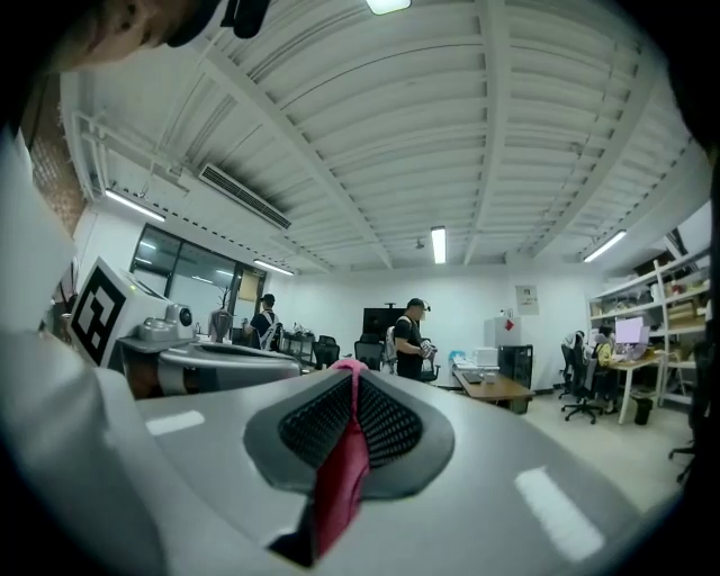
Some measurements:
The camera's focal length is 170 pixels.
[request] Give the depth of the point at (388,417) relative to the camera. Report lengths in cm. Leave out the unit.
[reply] 7.3
